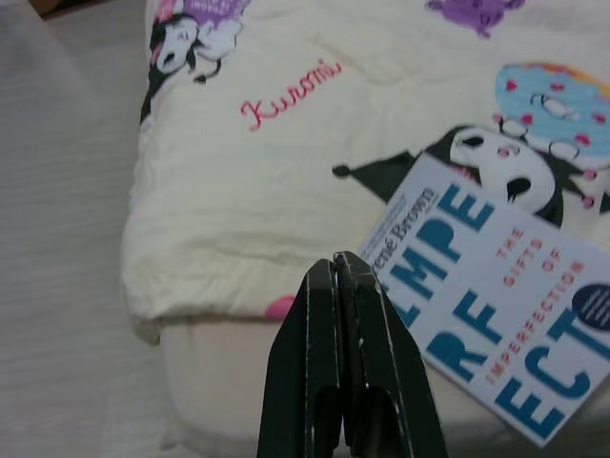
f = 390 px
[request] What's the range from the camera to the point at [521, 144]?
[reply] 37.1cm.
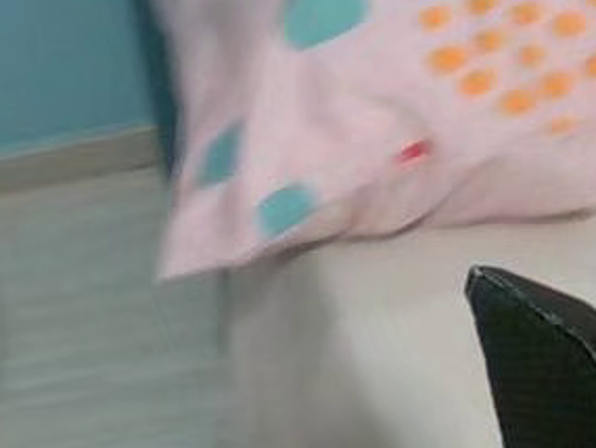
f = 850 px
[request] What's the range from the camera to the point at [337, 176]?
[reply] 40.5cm.
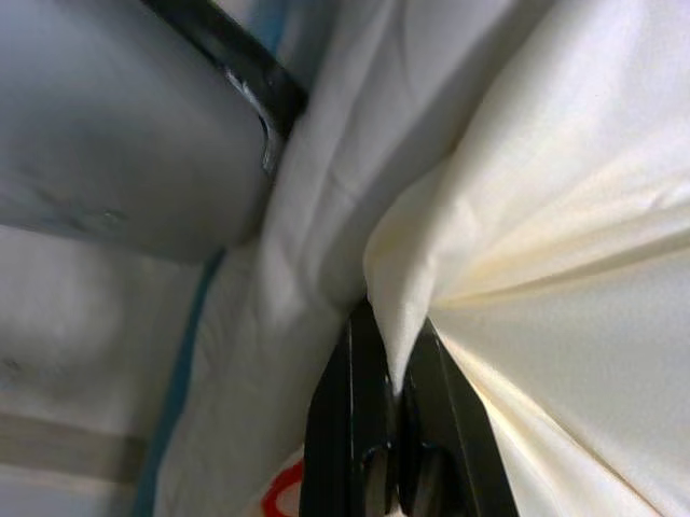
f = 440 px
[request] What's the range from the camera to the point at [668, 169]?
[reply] 8.2cm.
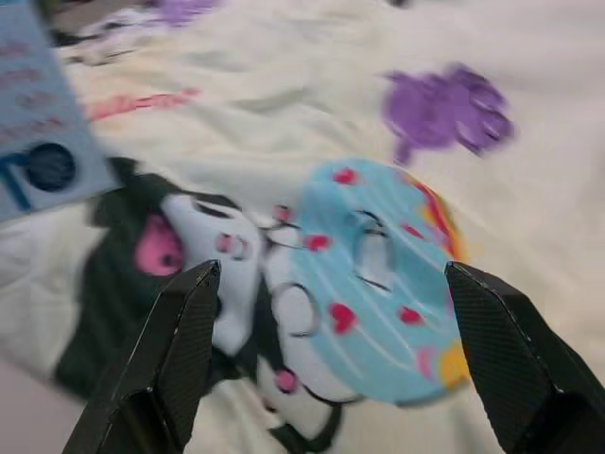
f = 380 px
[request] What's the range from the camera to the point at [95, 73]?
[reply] 37.0cm.
